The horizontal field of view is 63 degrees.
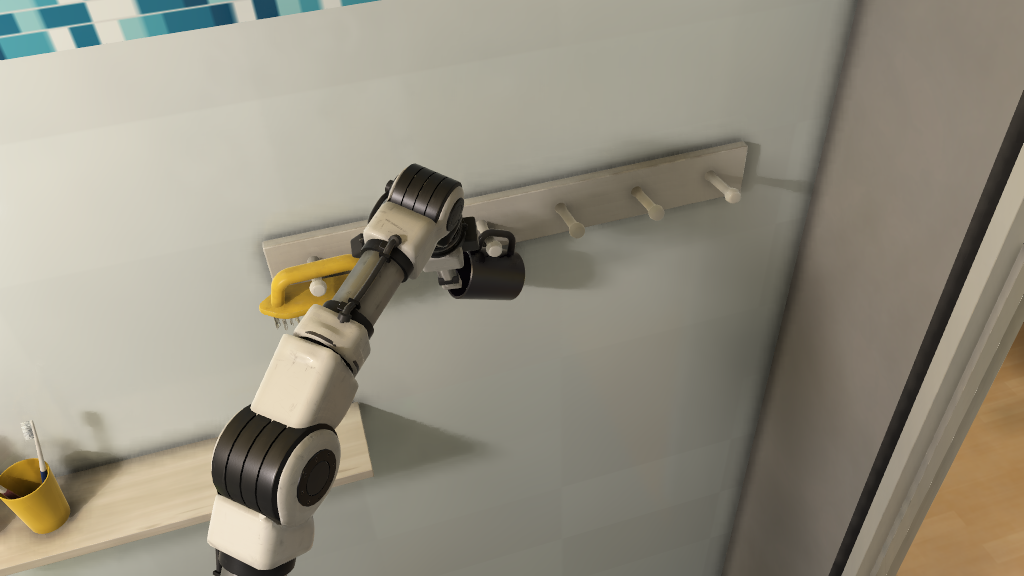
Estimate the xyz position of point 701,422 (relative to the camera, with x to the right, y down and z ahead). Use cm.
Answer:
(40.5, 28.8, 177.3)

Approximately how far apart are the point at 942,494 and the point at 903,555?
4.049ft

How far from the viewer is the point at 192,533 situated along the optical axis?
151.4cm

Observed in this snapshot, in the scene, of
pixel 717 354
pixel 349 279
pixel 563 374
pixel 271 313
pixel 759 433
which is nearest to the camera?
pixel 349 279

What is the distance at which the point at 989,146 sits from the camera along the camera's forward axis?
1.034 m

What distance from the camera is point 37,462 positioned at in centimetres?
123.5

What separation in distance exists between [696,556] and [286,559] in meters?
1.607

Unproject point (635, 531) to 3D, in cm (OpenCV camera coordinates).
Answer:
(29.5, 58.2, 198.1)

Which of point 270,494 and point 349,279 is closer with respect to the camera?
point 270,494

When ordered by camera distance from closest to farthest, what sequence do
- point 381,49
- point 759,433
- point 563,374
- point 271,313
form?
point 381,49 < point 271,313 < point 563,374 < point 759,433

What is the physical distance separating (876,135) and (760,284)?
0.388 metres

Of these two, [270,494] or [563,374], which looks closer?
[270,494]

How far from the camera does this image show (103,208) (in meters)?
1.066

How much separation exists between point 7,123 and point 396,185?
480mm

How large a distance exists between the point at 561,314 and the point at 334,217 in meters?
0.451

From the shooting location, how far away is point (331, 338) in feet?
2.560

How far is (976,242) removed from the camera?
112.5 centimetres

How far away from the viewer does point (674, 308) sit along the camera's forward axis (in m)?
1.515

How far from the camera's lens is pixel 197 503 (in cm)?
127.9

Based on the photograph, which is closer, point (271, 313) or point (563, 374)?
point (271, 313)

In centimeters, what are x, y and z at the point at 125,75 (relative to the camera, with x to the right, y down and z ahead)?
(-45.2, -24.9, 97.0)

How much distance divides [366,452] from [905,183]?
917 mm

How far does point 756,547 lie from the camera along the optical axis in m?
1.996
